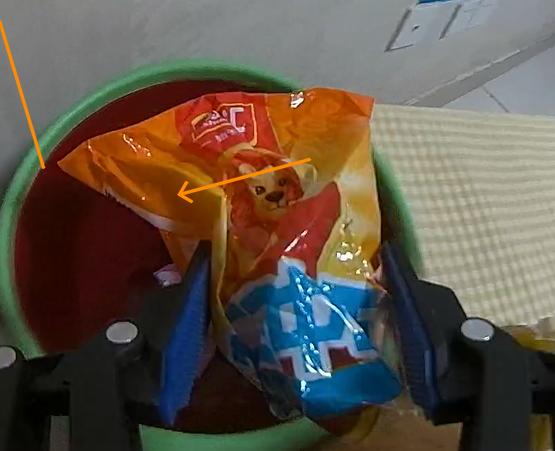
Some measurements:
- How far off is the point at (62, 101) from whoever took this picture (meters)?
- 0.34m.
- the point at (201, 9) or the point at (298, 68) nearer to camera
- The point at (201, 9).
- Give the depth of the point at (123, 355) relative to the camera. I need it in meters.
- 0.08m.
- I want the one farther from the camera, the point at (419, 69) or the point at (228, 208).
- The point at (419, 69).
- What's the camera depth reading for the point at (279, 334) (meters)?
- 0.09m.
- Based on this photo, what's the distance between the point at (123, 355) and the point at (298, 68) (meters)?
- 0.51m.
